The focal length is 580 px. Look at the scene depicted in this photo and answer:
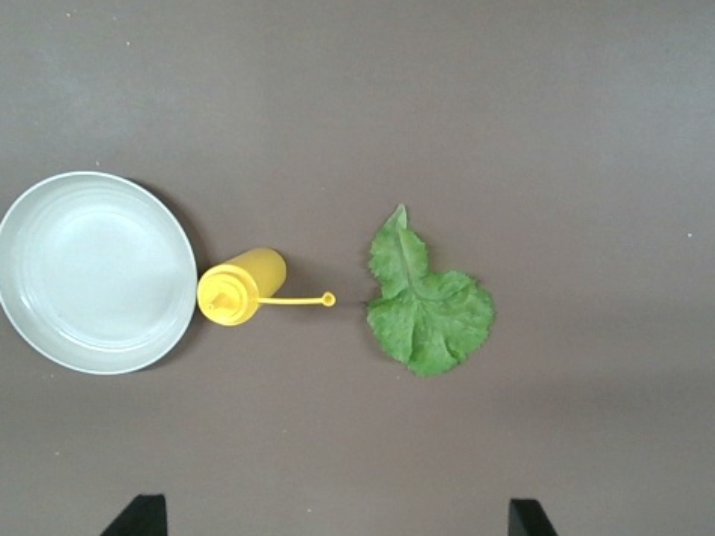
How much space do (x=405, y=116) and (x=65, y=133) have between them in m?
0.33

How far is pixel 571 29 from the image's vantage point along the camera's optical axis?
0.54 m

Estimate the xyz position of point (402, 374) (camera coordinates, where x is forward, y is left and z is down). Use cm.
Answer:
(59.7, -4.7, 11.0)

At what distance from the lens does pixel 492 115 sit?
0.55 metres

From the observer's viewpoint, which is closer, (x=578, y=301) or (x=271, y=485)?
(x=578, y=301)

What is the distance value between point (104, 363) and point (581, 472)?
51.1cm

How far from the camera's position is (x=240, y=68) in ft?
1.83

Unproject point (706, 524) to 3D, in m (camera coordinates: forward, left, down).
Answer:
(0.605, -0.384, 0.282)

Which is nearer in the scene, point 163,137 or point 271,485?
point 163,137

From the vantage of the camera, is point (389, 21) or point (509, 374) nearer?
point (389, 21)

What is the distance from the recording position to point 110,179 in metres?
0.56

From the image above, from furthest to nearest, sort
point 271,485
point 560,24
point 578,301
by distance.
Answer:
point 271,485, point 578,301, point 560,24

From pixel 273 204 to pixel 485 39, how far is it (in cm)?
25.2

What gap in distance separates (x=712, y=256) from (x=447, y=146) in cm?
28.6

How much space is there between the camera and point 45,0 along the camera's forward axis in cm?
55.9

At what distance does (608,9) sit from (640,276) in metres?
0.25

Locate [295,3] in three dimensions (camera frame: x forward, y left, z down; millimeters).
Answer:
(548, 56, -241)

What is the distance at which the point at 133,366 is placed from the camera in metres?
0.59

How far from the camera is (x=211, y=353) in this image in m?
0.60

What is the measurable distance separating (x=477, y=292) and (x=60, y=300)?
41.8 centimetres

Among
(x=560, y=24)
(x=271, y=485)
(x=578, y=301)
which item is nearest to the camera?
(x=560, y=24)

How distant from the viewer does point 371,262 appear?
1.877 ft

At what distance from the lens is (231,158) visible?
0.57 m
